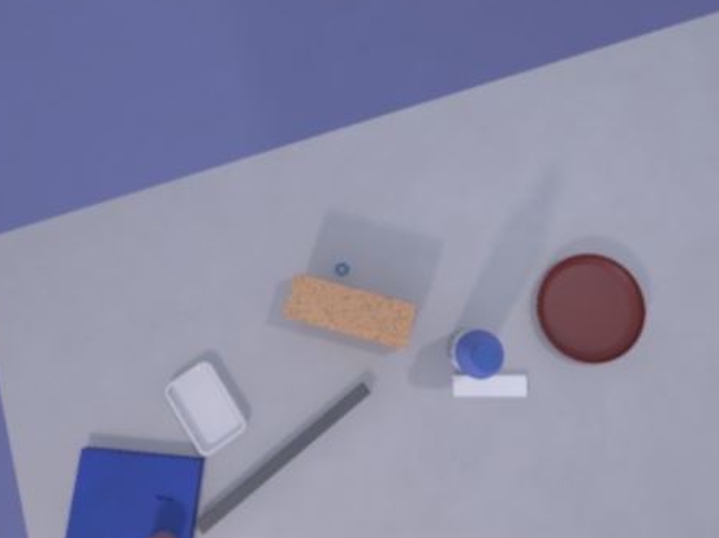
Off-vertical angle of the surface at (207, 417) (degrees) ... 90
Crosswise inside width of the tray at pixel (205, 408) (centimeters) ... 6.0
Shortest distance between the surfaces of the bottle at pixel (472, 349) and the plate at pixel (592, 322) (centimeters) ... 7.1
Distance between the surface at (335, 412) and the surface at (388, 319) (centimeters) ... 14.6
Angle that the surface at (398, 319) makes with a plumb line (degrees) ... 90
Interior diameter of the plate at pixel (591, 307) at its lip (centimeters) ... 14.3
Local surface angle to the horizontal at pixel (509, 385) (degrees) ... 0
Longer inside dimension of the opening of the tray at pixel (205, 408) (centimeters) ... 9.7
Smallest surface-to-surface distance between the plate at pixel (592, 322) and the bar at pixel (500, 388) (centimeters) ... 5.2
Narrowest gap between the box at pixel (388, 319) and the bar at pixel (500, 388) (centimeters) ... 7.4
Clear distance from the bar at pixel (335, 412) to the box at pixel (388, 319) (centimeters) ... 5.9
